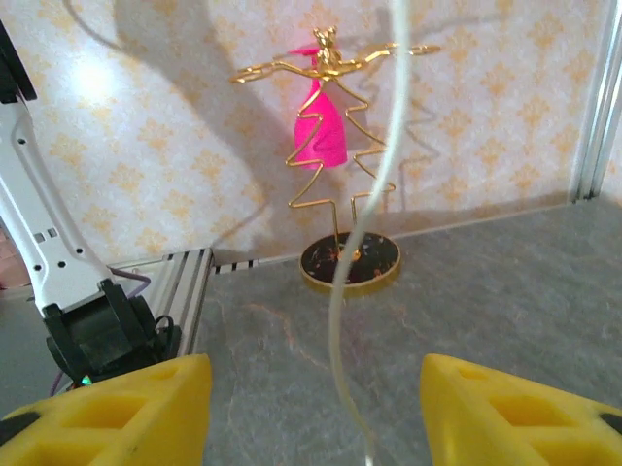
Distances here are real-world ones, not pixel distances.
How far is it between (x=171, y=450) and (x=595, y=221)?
72.3 centimetres

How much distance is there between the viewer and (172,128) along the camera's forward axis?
0.605 m

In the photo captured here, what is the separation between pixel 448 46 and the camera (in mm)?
592

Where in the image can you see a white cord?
(374, 194)

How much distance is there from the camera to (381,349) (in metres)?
0.441

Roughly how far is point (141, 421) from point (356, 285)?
47.0 centimetres

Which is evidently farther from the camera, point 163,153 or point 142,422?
point 163,153

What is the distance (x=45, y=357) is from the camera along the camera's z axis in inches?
20.51

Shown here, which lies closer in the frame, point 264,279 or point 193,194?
point 264,279

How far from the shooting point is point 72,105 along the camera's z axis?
57.5cm

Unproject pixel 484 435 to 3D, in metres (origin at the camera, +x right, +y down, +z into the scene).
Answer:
(0.028, 0.033, 0.061)

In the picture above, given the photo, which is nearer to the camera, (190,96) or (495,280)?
(495,280)

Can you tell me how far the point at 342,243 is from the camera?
622 millimetres

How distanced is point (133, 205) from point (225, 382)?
381 millimetres

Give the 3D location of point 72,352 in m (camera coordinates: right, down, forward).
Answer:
(-0.223, 0.113, 0.346)

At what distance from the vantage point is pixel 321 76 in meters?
0.453

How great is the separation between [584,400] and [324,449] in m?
0.332

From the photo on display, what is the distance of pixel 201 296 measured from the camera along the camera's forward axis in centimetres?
58.5
